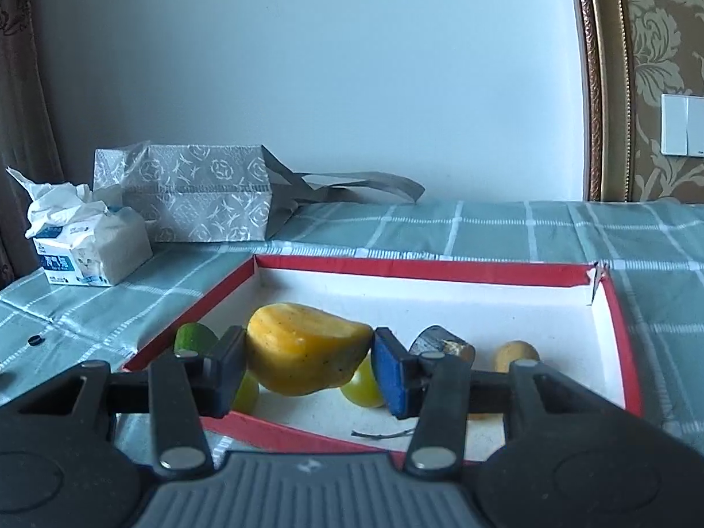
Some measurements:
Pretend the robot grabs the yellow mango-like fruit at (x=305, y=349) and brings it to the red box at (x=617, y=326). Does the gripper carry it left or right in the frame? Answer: Right.
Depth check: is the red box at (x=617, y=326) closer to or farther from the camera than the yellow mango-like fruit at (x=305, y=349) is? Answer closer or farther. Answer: Farther.
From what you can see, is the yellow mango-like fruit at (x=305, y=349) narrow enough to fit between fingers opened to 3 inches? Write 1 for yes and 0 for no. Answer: 1
